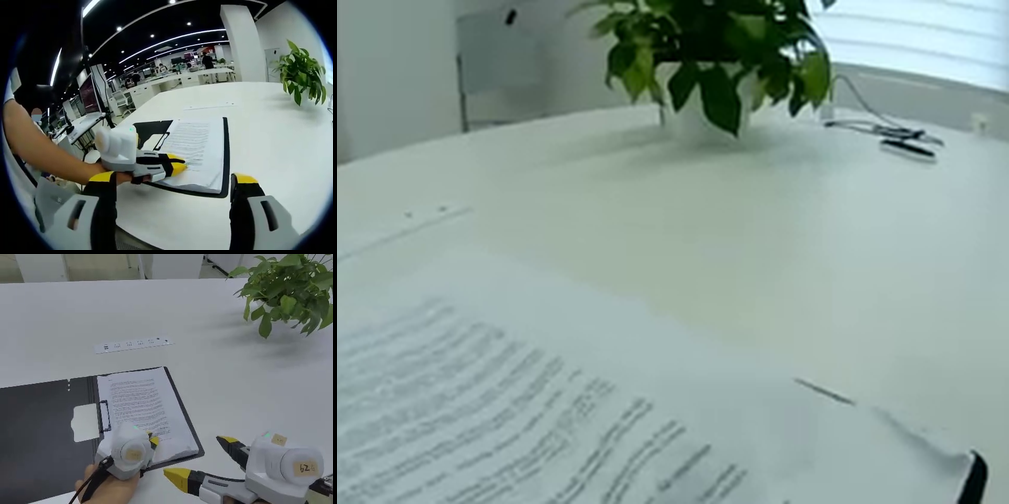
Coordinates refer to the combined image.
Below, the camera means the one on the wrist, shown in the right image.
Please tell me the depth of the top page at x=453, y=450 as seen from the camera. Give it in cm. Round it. ~14 cm.
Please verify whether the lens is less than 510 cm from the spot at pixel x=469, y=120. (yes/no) Yes.
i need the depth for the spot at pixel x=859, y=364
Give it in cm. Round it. ~21 cm.
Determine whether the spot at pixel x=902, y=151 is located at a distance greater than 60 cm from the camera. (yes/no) Yes.
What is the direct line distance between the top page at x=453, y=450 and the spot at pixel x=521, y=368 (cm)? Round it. ~5 cm.
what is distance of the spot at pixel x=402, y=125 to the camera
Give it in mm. ~2415 mm.
